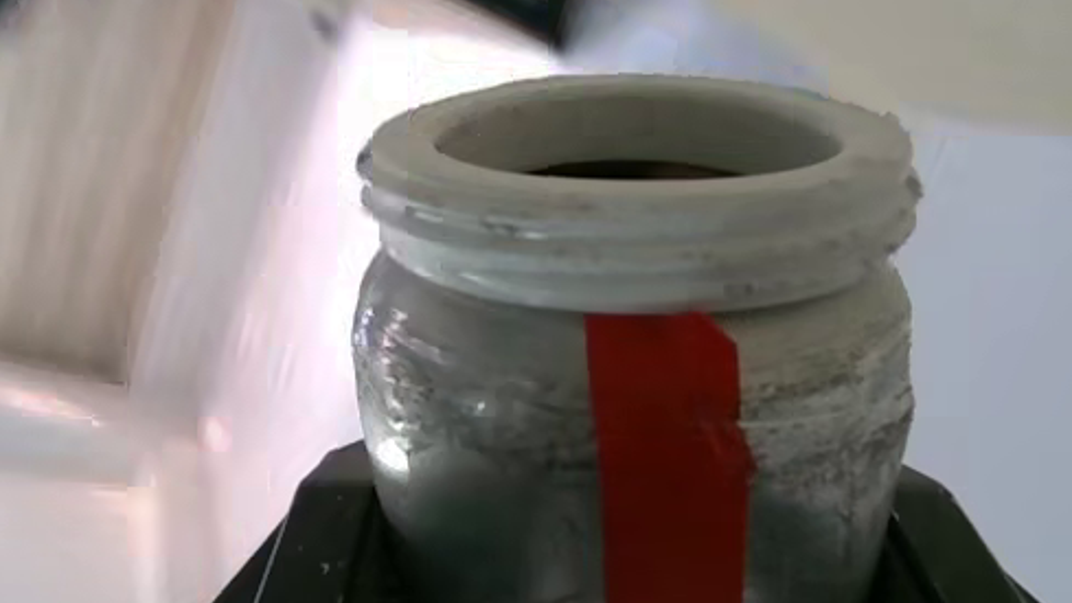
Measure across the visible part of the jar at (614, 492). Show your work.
True span ≈ 4.0 cm
Edges: (378, 492), (891, 492)
Span in pixels = 891 - 378 = 513 px
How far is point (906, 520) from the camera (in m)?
0.07
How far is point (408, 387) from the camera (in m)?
0.06
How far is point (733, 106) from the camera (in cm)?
7.2
